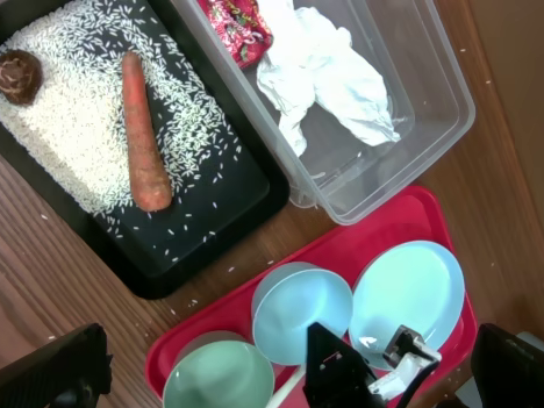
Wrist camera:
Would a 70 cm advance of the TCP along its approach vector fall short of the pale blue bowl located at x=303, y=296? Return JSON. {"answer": false}
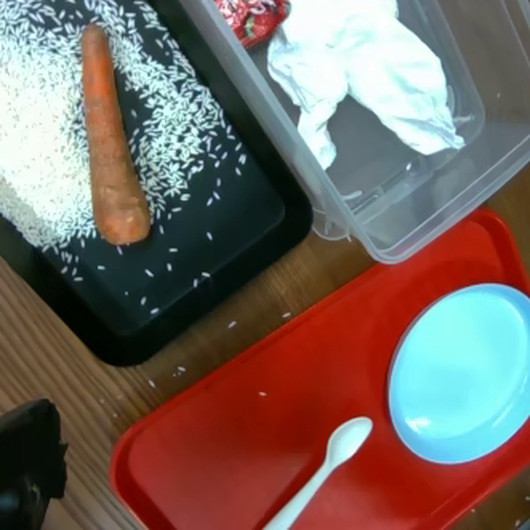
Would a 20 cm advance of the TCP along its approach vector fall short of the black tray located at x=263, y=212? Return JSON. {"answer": true}
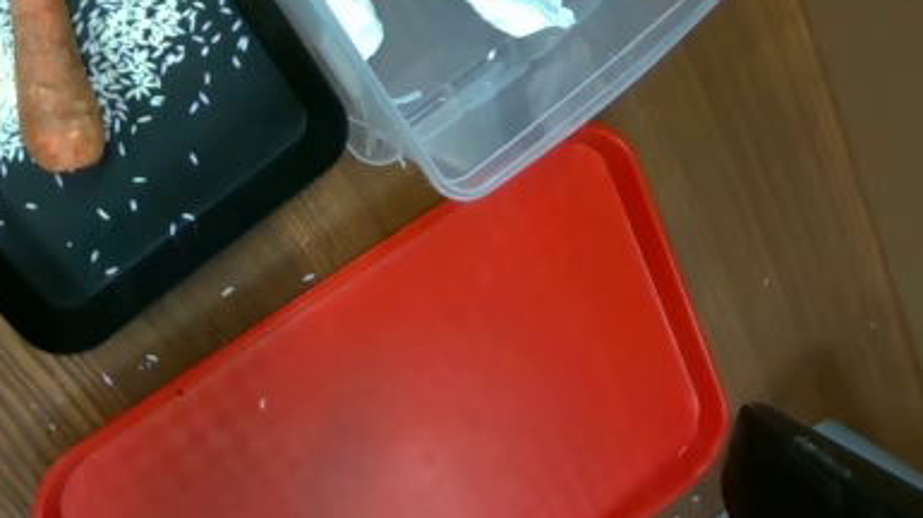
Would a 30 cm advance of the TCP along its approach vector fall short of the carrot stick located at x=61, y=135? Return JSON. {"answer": false}
